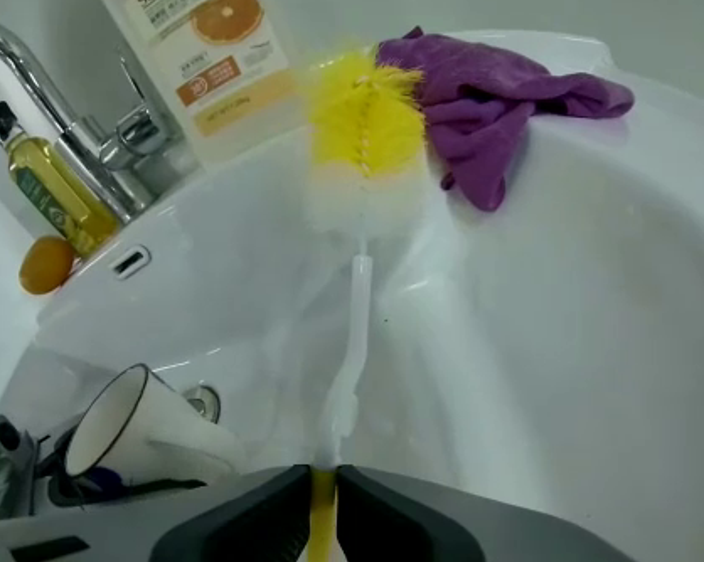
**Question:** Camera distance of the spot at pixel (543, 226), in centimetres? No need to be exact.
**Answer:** 12 cm

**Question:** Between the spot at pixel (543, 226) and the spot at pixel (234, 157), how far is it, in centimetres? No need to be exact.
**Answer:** 19 cm

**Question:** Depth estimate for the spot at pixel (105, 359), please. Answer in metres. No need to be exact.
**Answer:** 0.22 m

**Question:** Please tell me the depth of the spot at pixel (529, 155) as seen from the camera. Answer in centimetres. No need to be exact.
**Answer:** 12 cm

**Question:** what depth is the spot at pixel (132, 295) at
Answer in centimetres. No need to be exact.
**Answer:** 19 cm

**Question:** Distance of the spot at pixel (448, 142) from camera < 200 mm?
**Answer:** yep

